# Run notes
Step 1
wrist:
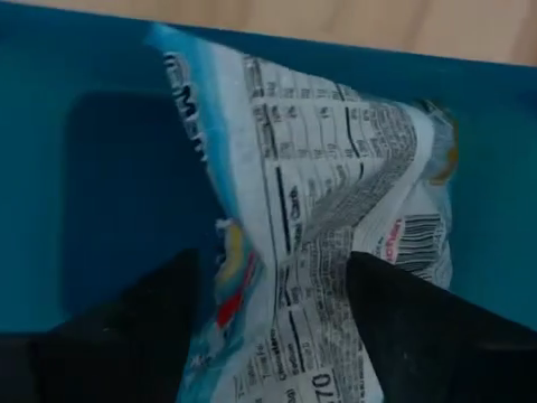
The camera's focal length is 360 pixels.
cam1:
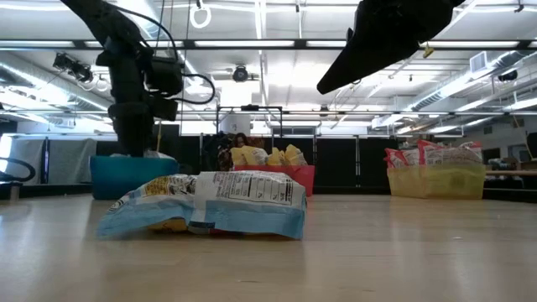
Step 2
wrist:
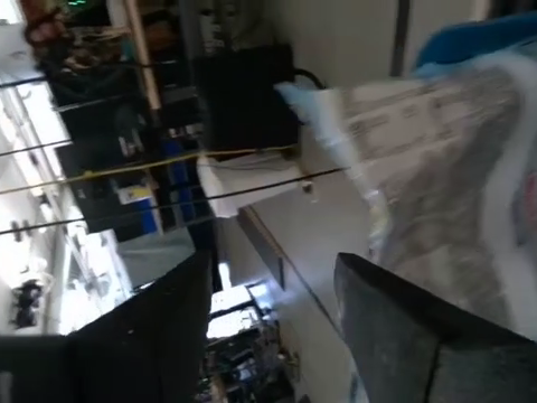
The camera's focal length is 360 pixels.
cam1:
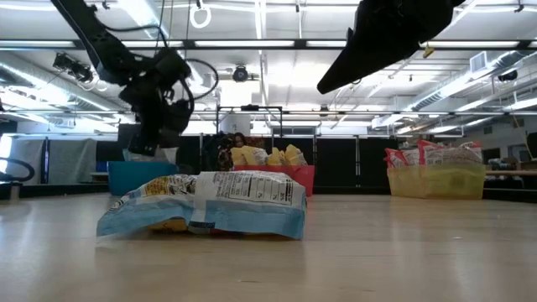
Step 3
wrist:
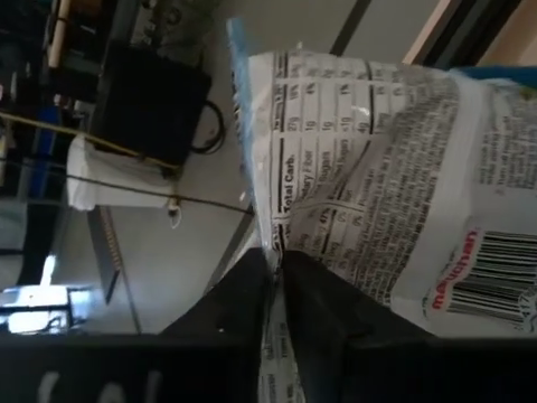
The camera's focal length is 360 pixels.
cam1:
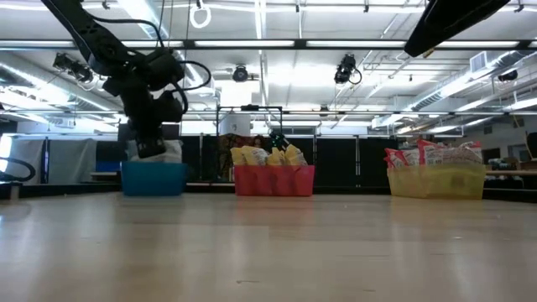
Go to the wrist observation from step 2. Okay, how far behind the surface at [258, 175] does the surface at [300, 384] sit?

approx. 1.260 metres

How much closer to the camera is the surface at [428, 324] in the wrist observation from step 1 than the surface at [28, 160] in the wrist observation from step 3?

2.316 metres

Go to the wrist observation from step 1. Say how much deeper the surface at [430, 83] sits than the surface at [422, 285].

approx. 0.082 metres

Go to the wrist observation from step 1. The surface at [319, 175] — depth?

approx. 0.093 metres

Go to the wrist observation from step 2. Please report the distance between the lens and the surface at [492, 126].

approx. 0.107 metres

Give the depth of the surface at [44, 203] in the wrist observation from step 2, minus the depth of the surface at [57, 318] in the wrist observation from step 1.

3.505 metres

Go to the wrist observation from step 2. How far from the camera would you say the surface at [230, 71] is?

approx. 1.946 metres

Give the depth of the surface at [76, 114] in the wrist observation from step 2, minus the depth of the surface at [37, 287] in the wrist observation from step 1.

2.654 metres

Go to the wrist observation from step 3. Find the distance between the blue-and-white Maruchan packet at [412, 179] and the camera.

approx. 0.108 metres

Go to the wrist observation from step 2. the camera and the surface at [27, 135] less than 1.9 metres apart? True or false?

false

